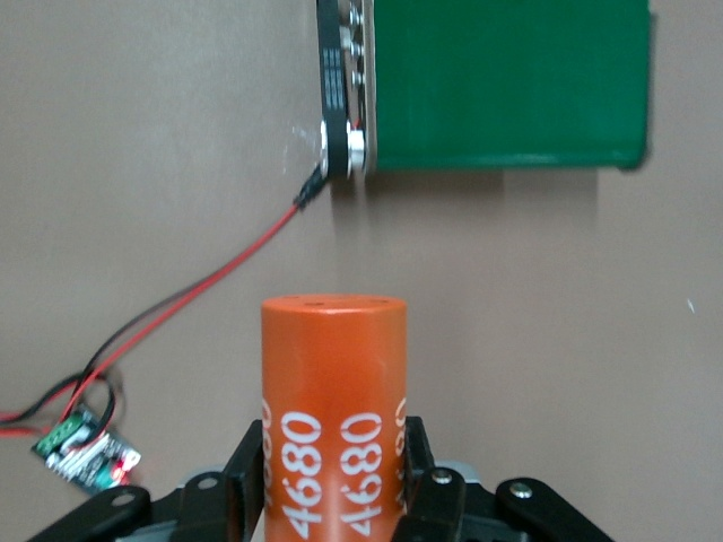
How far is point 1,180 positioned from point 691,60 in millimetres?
463

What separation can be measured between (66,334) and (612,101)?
13.46 inches

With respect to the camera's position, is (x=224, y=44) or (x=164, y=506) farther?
(x=224, y=44)

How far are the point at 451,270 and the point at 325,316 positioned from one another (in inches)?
7.81

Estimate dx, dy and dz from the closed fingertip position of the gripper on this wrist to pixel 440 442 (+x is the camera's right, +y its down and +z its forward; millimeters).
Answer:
(63, 55, 144)

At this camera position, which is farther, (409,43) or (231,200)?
(231,200)

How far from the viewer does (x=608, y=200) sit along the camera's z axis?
1.029ft

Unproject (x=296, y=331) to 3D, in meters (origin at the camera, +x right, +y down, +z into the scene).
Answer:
(-0.018, 0.015, 0.116)

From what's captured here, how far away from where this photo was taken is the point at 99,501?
0.346 ft

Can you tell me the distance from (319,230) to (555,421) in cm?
22.1

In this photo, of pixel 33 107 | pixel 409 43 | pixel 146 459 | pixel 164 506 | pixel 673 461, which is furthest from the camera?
pixel 673 461

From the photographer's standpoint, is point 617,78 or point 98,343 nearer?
point 617,78

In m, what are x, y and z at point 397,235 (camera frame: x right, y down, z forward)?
(0.021, -0.027, 0.292)

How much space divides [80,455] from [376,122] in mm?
259

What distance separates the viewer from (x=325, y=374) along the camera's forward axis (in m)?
0.114

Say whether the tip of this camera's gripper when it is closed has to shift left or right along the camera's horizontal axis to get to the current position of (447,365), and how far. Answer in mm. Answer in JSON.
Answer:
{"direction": "right", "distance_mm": 68}

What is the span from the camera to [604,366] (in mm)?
323

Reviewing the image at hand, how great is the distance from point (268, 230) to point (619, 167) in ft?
0.690

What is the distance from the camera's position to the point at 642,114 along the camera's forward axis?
9.23 inches

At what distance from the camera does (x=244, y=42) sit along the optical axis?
267mm

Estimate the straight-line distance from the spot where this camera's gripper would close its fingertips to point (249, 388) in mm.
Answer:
138

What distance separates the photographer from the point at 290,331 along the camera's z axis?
11.7 centimetres

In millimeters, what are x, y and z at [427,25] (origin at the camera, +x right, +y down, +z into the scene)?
(31, -124, 214)

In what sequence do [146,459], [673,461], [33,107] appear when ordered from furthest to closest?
[673,461] → [146,459] → [33,107]

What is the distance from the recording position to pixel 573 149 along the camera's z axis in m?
0.233

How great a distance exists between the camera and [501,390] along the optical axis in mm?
312

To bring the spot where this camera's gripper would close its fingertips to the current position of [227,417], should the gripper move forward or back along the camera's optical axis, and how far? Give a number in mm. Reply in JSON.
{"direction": "forward", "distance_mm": 120}
